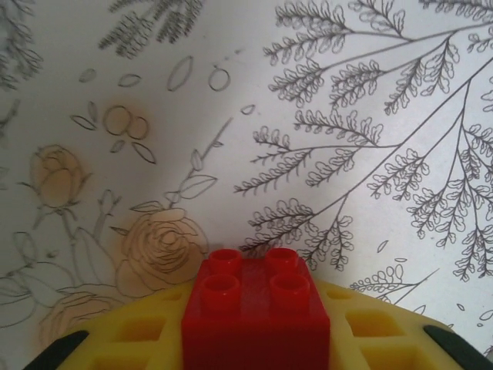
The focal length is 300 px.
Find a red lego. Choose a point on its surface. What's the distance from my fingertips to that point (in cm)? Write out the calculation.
Where the fingertips would meet: pixel (254, 295), depth ≈ 9.4 cm
Red lego: pixel (256, 315), depth ≈ 6.4 cm
Forward = object depth − fingertip depth = 6.4 − 9.4 = -3.0 cm
Right of the fingertips ≈ 0.0 cm
Down from the fingertips ≈ -0.6 cm
Total distance = √(forward² + right² + down²) = √((-3.0)² + 0.0² + (-0.6)²) = 3.1 cm
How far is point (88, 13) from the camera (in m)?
0.083
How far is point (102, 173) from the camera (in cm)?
9.1
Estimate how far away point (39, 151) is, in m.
0.090
